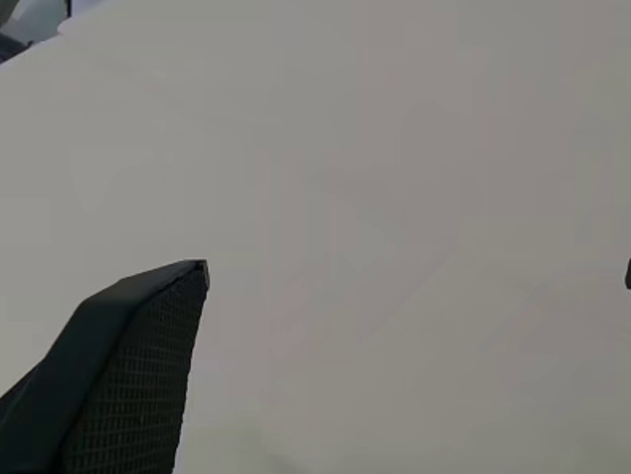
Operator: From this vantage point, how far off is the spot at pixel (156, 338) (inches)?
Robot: 3.2 inches
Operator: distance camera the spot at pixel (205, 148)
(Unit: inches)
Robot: 16.6 inches
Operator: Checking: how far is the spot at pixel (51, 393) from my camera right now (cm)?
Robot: 6.4 centimeters
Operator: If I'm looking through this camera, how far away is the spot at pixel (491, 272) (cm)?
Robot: 30.7 centimeters
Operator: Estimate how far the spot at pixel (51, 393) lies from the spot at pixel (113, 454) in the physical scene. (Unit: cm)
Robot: 1.0 centimeters
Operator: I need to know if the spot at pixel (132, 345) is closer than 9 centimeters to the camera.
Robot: yes
